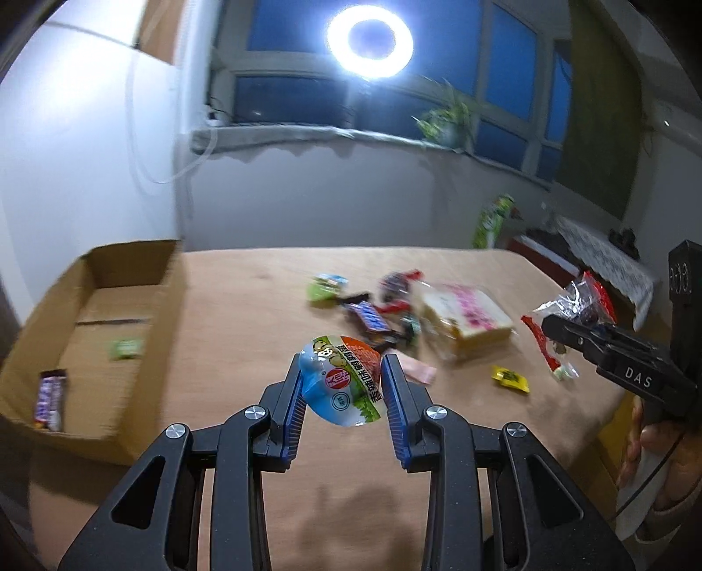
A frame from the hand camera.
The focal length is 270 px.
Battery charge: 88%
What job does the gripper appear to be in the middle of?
It seems to be picking up packaged snacks, probably to sort them into a box.

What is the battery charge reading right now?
The battery charge is at 88%.

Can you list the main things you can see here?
Gripper jaws, snack packets, cardboard box, table, ring light, windows, plant

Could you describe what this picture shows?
A black gripper holds a colourful round packet above a table scattered with wrapped snacks, with an open cardboard box on the left and another gripper held by a hand on the right.

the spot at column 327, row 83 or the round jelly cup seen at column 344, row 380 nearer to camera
the round jelly cup seen at column 344, row 380

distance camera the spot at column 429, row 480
153 mm

